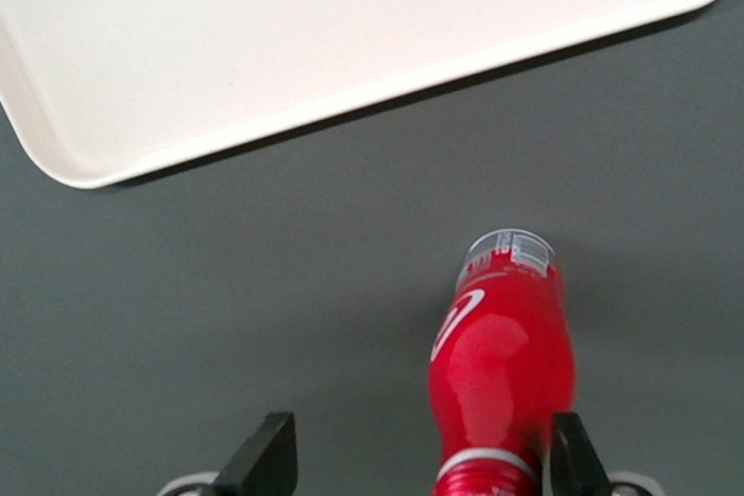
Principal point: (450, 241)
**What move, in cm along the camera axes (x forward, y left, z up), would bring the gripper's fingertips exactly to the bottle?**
(1.4, -2.6, 1.4)

